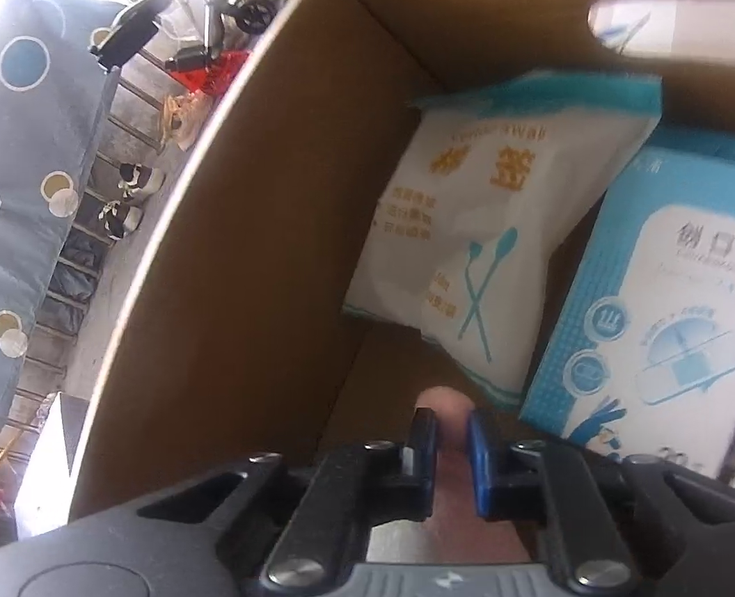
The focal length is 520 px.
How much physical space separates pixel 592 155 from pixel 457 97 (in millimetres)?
72

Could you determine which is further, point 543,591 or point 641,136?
point 641,136

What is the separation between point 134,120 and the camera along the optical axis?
1960mm

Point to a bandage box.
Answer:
(672, 306)

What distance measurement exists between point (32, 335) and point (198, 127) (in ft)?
3.887

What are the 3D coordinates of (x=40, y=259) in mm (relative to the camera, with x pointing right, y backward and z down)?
(-1379, -1862, -159)

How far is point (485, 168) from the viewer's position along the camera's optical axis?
20.0cm

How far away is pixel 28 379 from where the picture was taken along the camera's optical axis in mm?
2010

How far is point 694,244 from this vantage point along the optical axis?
15.4cm

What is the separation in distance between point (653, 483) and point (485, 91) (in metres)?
0.185

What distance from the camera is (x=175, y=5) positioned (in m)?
1.611

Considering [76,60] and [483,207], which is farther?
[76,60]

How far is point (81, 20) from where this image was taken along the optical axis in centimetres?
162.6

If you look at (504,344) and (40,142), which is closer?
(504,344)

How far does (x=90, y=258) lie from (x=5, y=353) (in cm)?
57.8

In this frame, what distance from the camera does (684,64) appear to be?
14.3 centimetres

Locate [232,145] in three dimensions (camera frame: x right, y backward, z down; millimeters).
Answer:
(-48, -174, -53)

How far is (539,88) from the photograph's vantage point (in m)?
0.192
